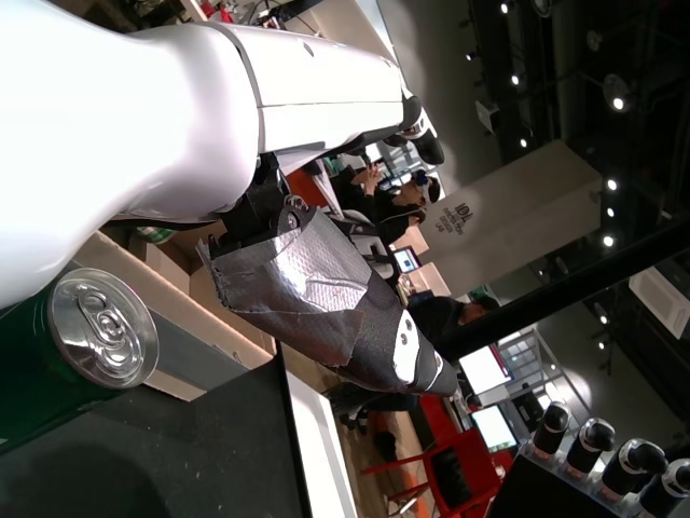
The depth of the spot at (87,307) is 7 inches.
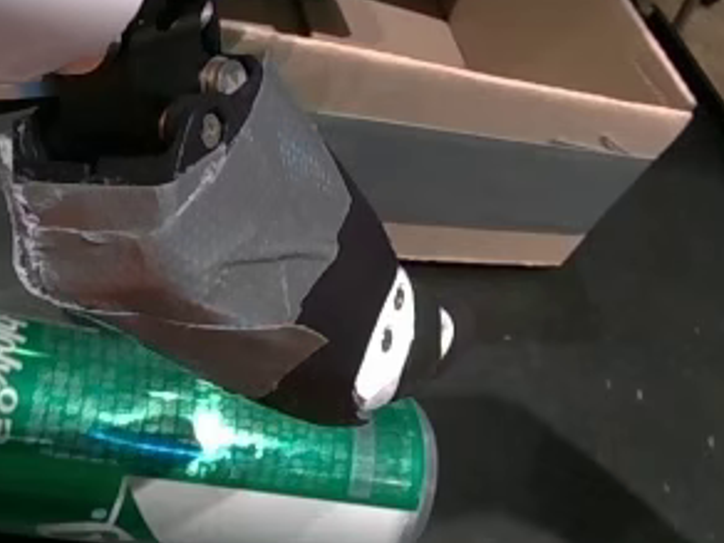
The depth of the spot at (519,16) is 19 inches.
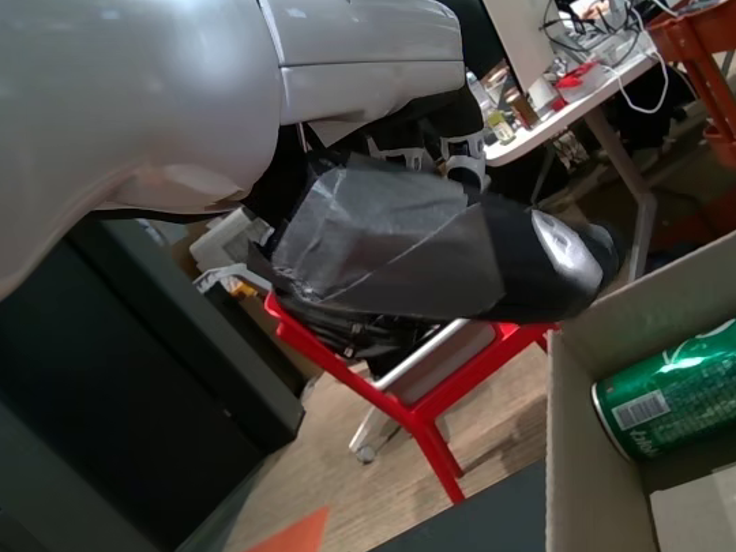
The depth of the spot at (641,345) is 13 inches.
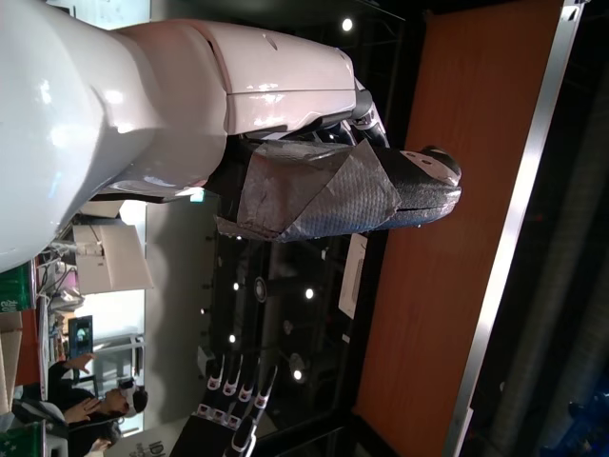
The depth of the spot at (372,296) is 34 inches.
